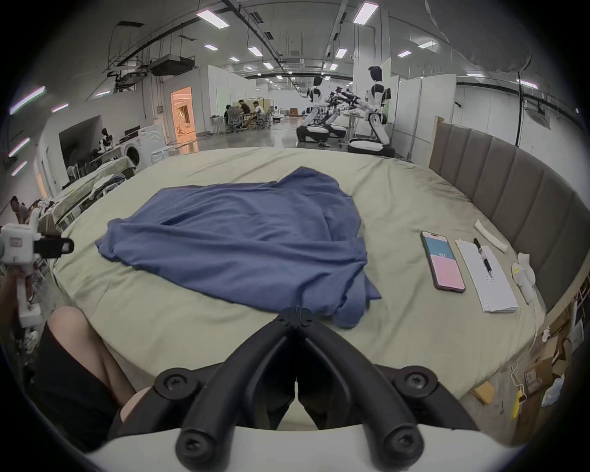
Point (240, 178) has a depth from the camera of 0.565 m.
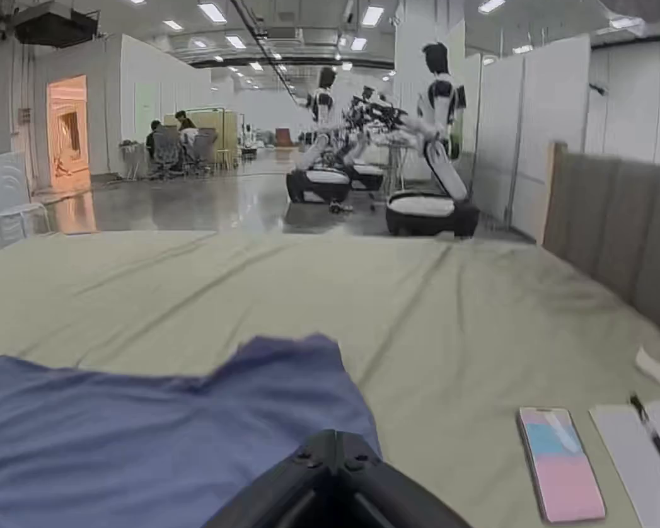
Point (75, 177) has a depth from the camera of 6.724 m.
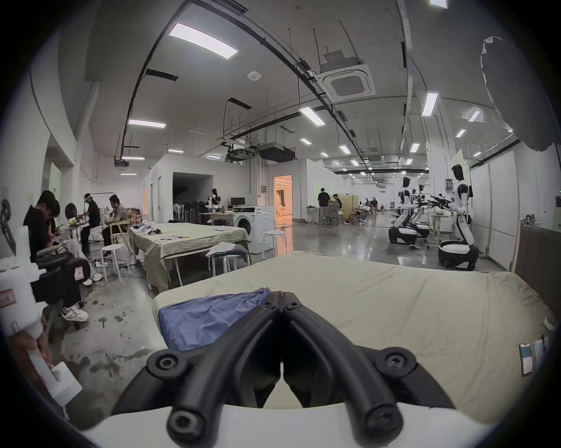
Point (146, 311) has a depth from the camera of 1.031 m.
